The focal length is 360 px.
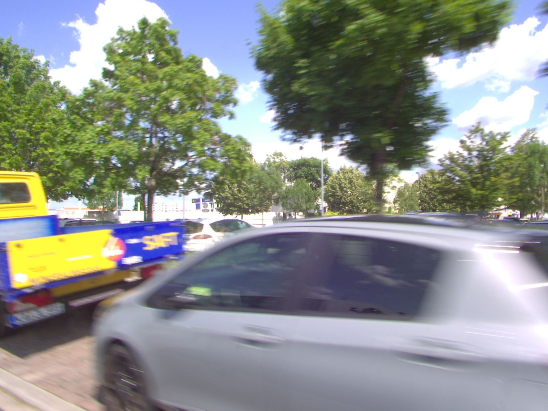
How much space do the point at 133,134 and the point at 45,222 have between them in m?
4.98

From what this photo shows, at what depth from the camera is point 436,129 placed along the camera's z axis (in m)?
8.31

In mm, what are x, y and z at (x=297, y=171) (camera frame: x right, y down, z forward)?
(3925, -5461, 60067)

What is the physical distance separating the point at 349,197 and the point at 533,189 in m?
18.5

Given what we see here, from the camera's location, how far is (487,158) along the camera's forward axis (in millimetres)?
20464

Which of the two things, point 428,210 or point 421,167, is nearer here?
point 421,167

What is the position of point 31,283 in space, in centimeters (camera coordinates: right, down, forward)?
(-245, 76, 379)

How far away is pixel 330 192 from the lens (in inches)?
1758

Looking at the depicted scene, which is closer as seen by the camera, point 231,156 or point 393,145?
point 393,145

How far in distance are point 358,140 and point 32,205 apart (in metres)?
6.78

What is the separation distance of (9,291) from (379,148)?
679 centimetres

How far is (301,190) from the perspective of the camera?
2037 inches

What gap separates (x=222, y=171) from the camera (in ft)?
42.9

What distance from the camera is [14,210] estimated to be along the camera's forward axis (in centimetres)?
716

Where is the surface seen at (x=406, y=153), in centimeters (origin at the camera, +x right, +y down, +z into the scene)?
(310, -116, 838)

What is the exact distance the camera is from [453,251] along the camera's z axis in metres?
1.59

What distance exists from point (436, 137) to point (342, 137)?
2275 mm

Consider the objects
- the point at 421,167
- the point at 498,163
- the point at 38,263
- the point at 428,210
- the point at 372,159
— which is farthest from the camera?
the point at 428,210

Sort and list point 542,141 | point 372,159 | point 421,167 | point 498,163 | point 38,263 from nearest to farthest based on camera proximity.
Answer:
point 38,263, point 421,167, point 372,159, point 498,163, point 542,141

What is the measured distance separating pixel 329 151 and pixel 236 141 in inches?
224

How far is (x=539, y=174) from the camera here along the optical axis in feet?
119

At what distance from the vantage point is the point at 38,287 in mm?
3857
